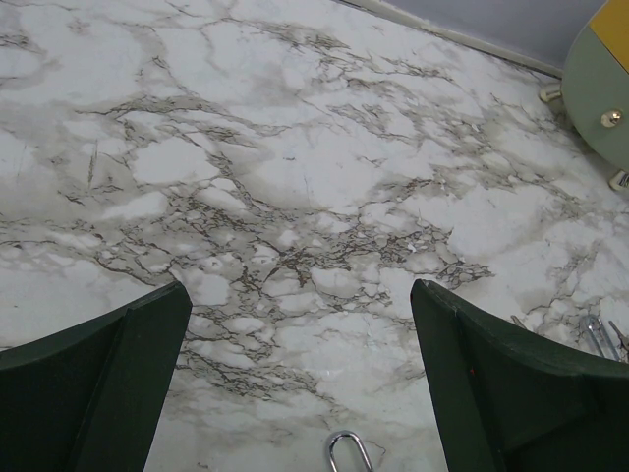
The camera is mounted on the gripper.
Of the surface at <311, 133> and the surface at <110, 141>, which sits deeper in the scene?
The surface at <311, 133>
What's the depth of the surface at <68, 49> in this frame in centimetres?
Around 27.9 centimeters
Give an estimate of the distance between the surface at <245, 46> and the surface at <578, 346>. [centimetres]
Around 42.1 centimeters
Need to know if the surface at <578, 346> is further from the camera than the surface at <218, 356>. (Y/N)
Y
How far away from the viewer does the surface at <245, 46> sit in centimetres?
Around 35.2 centimeters
What's the camera's distance to the surface at <604, 26> in centimetres?
Around 44.8 centimeters
Estimate the distance that separates the surface at <311, 133> and the surface at <68, 49>. [centimetres]
Around 19.2 centimeters
